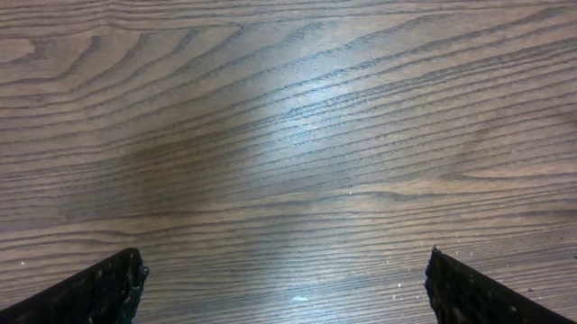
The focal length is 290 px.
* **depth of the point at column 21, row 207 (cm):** 19.5
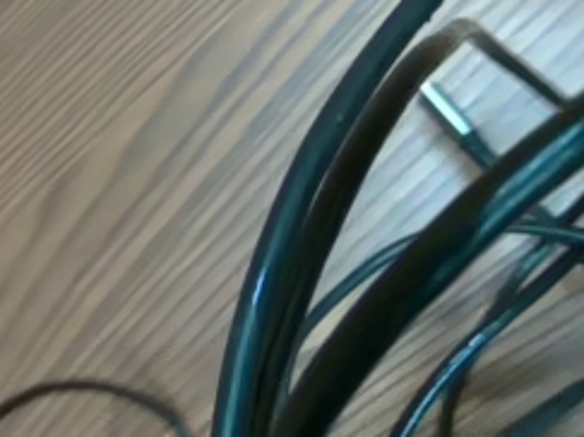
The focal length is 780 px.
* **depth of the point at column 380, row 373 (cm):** 29.2
